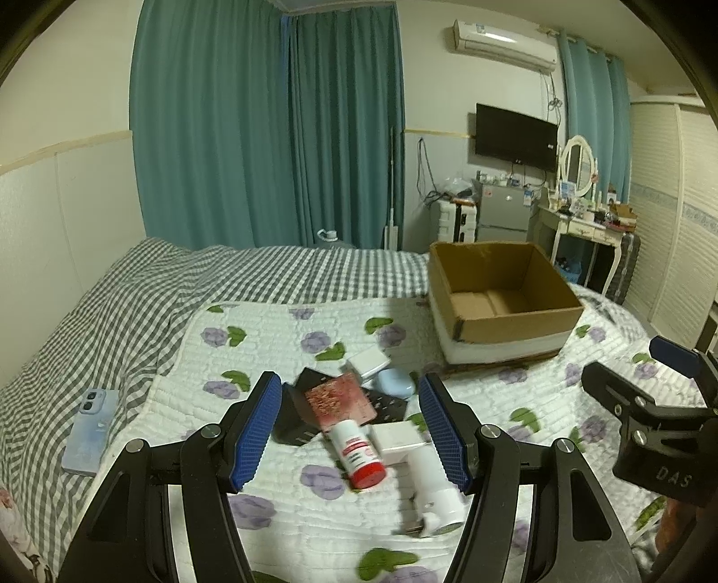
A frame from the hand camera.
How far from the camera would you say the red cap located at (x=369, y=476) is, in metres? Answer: around 0.234 m
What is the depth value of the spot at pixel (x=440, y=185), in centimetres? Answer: around 179.3 cm
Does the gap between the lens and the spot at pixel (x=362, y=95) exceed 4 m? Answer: no
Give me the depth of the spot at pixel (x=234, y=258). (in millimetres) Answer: around 678 mm
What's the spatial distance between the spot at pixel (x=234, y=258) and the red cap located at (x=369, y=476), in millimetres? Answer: around 620 mm
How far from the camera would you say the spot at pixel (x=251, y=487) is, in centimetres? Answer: around 20.5 cm
